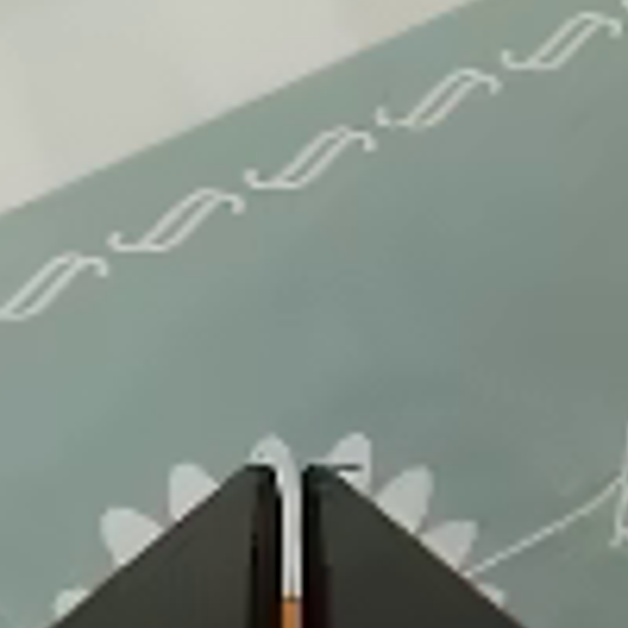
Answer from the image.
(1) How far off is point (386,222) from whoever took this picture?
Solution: From the viewpoint of this photo, point (386,222) is 14.1 inches away.
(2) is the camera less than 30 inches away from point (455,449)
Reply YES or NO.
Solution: YES
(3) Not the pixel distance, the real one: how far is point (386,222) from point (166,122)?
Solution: Between point (386,222) and point (166,122), the distance is 2.3 inches.
